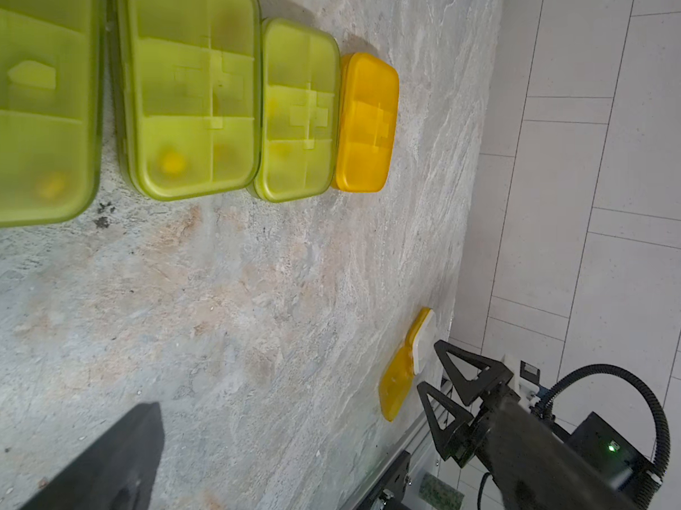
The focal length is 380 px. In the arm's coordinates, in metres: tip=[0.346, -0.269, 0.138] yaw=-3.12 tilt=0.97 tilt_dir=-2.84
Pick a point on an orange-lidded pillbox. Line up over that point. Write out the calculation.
Orange-lidded pillbox: pixel (369, 77)
Where the gripper would land: (100, 286)
Error right in the image ≈ 0.181 m
Error up in the image ≈ 0.087 m
Image right, in the arm's axes = (cos(yaw), sin(yaw)) = (cos(-3.12), sin(-3.12)) = (-1.000, -0.022)
Image up, in the arm's axes = (-sin(yaw), cos(yaw)) = (0.022, -1.000)
Move = error right × image right + error up × image up = 0.181 × (-1.000, -0.022) + 0.087 × (0.022, -1.000) = (-0.179, -0.091) m
Goal = tip + move = (0.346, -0.269) + (-0.179, -0.091) = (0.167, -0.360) m
Length of the move = √((-0.179)² + (-0.091)²) = 0.201 m
Lined up to begin with (within 0.02 m)? 0.201 ≥ 0.02, so no
